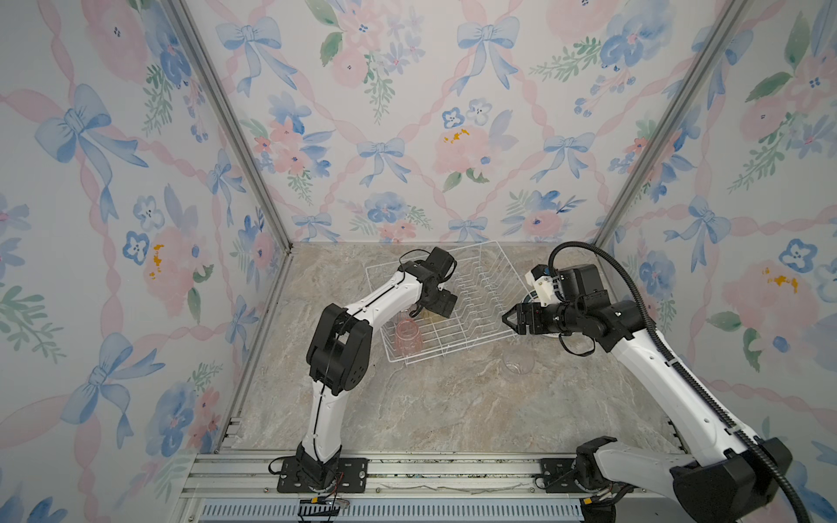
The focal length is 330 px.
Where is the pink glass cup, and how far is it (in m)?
(408, 341), 0.871 m
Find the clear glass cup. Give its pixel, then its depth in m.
(517, 365), 0.925 m
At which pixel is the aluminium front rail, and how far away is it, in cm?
(399, 490), 74.2 cm
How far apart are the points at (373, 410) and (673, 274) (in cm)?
89.3
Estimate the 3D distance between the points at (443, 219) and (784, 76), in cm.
85.0
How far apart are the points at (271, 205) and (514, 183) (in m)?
0.818
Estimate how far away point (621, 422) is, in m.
0.835
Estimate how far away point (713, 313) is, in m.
0.773
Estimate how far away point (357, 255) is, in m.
1.201
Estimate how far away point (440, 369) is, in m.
0.924
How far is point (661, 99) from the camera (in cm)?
86.1
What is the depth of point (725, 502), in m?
0.383
